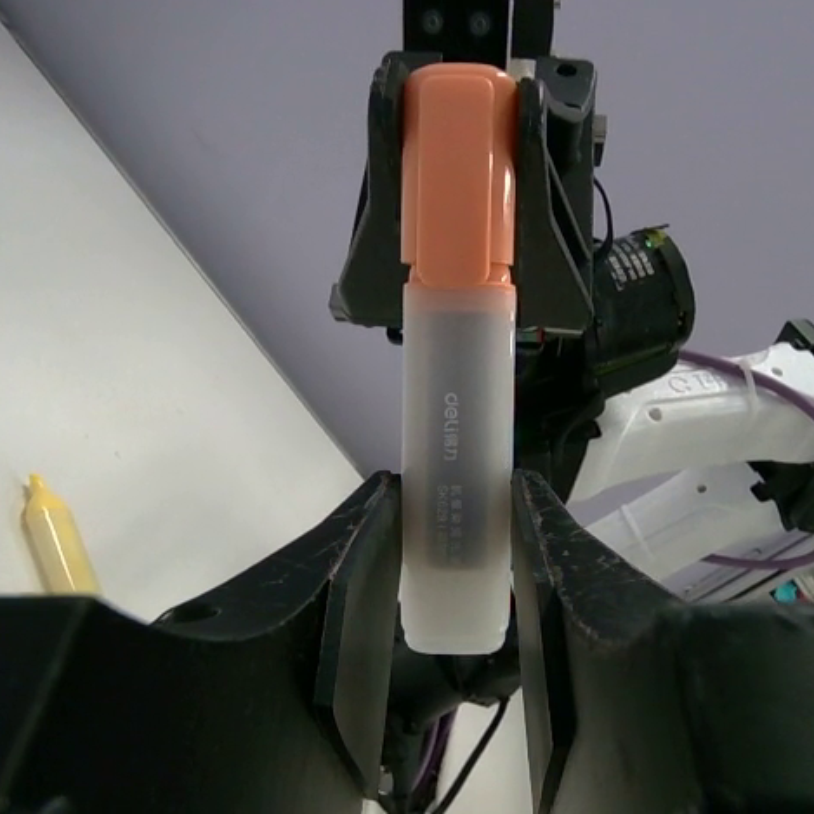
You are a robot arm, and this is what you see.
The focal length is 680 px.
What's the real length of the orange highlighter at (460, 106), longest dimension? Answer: 0.126 m.
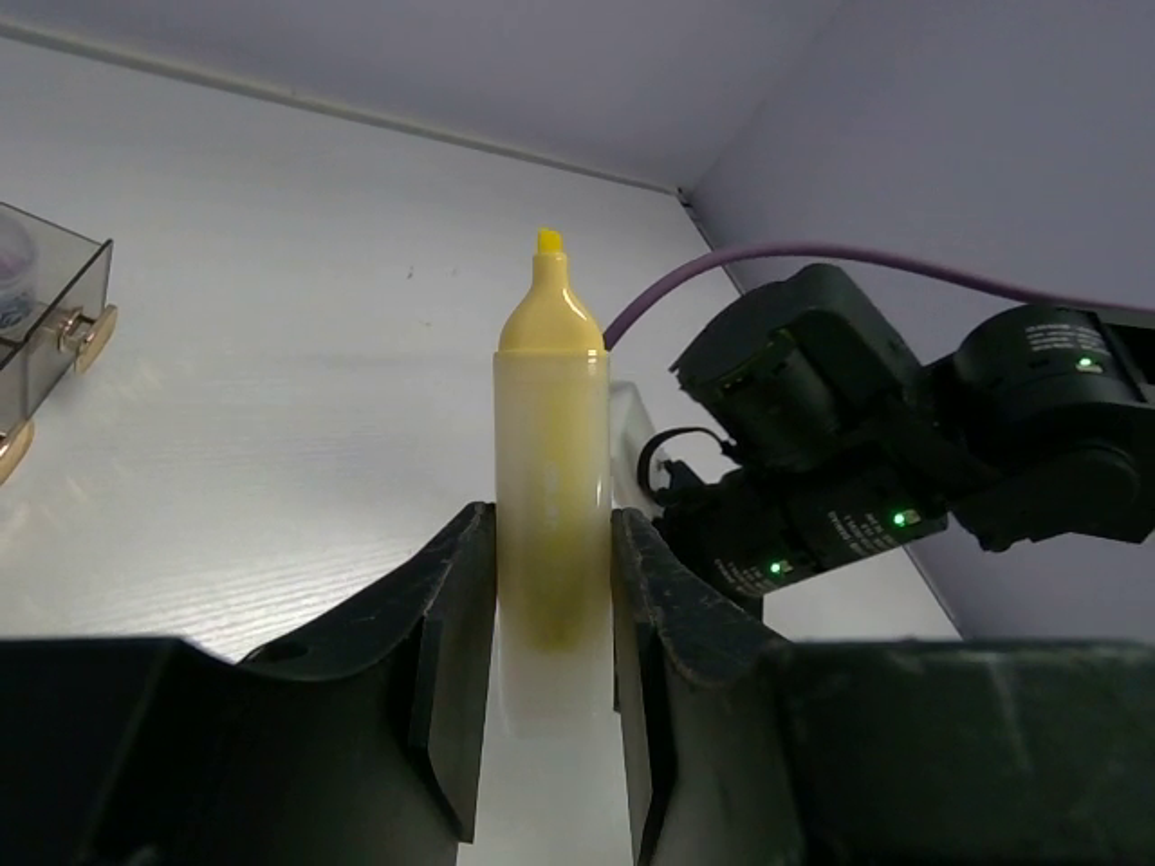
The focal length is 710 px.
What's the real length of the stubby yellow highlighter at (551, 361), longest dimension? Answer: 0.103 m.
